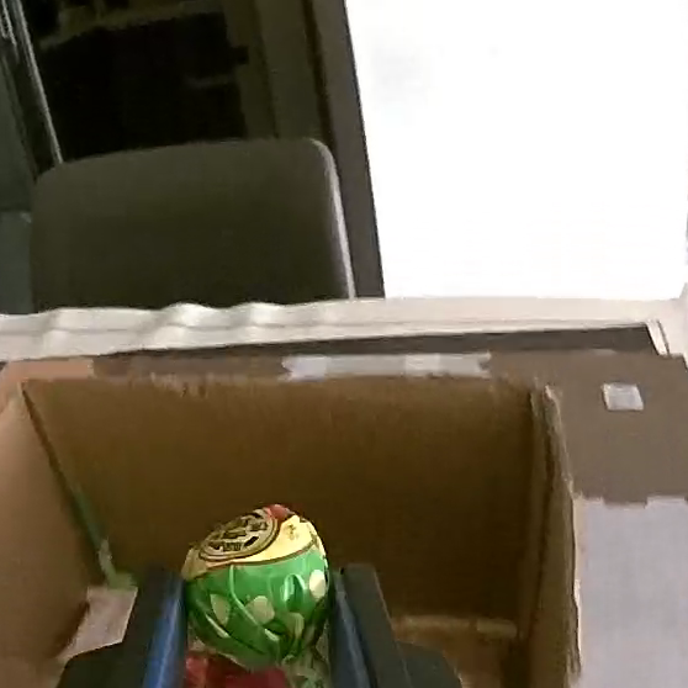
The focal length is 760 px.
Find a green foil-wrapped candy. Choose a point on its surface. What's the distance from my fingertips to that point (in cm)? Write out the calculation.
Where the fingertips would meet: pixel (262, 592), depth ≈ 12.9 cm
Green foil-wrapped candy: pixel (255, 577), depth ≈ 10.9 cm
Forward = object depth - fingertip depth = 10.9 - 12.9 = -2.0 cm
Right of the fingertips ≈ -0.1 cm
Down from the fingertips ≈ -0.8 cm
Total distance = sqrt(forward^2 + right^2 + down^2) = sqrt((-2.0)^2 + (-0.1)^2 + (-0.8)^2) = 2.2 cm
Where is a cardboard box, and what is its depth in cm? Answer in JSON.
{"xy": [440, 482], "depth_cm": 30.3}
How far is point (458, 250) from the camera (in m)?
1.390
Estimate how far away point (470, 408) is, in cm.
28.1
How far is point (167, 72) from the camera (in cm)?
317.4
